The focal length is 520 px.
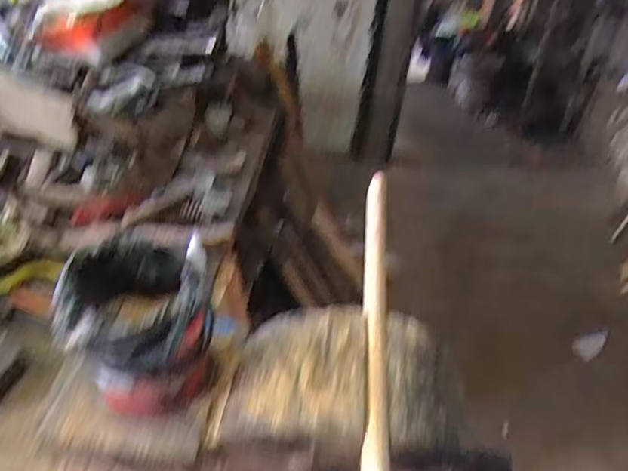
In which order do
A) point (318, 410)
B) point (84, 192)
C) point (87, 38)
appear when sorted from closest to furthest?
point (318, 410)
point (84, 192)
point (87, 38)

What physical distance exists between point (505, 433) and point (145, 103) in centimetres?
132.8

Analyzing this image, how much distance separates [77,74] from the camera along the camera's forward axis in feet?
4.097

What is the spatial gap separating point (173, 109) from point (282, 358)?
37.94 inches

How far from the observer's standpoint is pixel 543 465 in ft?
4.950

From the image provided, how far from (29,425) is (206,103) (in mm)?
883

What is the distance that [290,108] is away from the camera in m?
1.678

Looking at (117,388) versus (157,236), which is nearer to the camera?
(117,388)

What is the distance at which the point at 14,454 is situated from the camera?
2.010 ft

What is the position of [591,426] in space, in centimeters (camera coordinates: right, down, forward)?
(88.7, 61.0, 167.3)

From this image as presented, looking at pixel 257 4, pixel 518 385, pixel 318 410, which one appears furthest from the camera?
pixel 518 385

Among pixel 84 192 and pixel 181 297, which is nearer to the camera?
pixel 181 297

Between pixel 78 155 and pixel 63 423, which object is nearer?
pixel 63 423

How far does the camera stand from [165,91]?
1282 millimetres

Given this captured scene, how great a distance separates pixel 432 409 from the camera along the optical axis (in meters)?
0.469

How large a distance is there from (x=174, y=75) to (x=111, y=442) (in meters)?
1.000

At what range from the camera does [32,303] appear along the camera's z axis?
0.825 meters

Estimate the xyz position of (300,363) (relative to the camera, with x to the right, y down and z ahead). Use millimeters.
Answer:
(-13, 120, 489)

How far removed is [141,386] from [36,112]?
0.872 meters

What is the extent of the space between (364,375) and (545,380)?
6.071ft

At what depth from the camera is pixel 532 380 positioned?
6.707 ft

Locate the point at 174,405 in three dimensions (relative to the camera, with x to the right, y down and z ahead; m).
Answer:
(-0.133, 0.162, 0.498)

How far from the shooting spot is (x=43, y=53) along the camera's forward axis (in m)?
1.191
